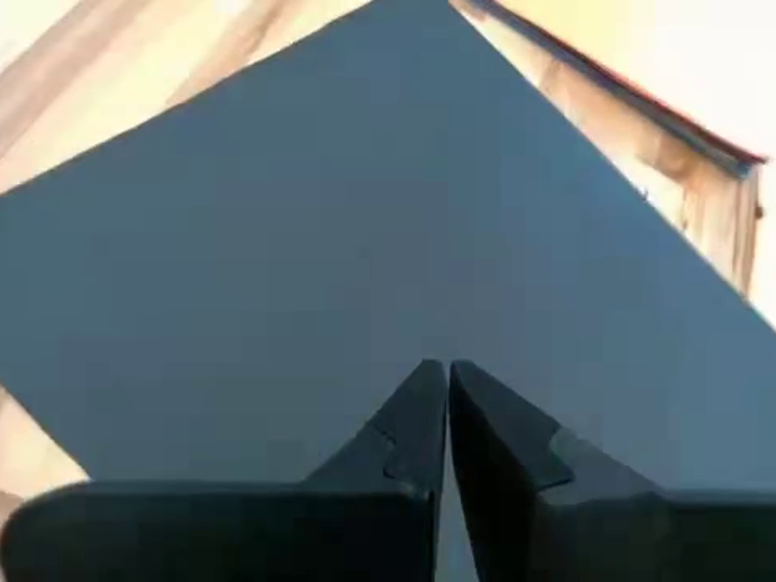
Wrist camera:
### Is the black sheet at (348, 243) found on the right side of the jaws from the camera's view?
no

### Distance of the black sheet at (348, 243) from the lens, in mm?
approximately 167 mm

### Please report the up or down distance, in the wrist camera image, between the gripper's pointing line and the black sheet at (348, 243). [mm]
14 mm up

